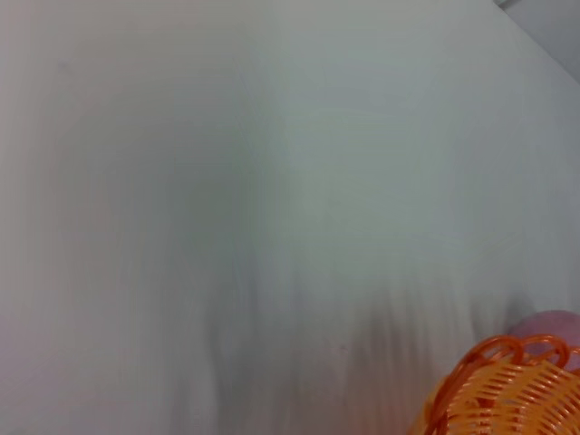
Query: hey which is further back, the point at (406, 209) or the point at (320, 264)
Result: point at (406, 209)
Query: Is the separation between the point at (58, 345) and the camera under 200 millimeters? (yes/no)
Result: yes
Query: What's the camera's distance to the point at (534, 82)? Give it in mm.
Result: 523
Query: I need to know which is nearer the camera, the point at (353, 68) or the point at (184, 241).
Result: point at (184, 241)
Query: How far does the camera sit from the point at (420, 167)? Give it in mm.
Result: 324
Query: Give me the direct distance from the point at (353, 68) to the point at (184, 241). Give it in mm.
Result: 159
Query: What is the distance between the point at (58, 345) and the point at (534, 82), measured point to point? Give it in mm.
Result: 502
